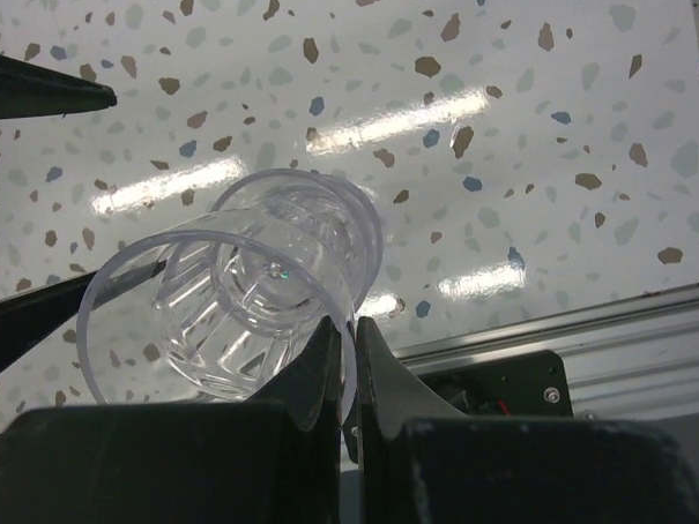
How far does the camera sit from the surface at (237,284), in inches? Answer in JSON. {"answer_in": 8.2}
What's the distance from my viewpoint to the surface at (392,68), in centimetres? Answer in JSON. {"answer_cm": 37.7}
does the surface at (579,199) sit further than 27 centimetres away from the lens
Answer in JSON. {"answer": true}
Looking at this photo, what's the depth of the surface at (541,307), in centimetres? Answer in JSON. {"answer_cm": 38.7}
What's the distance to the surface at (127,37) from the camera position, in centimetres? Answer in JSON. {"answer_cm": 40.0}
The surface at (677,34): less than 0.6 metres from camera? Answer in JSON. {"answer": true}
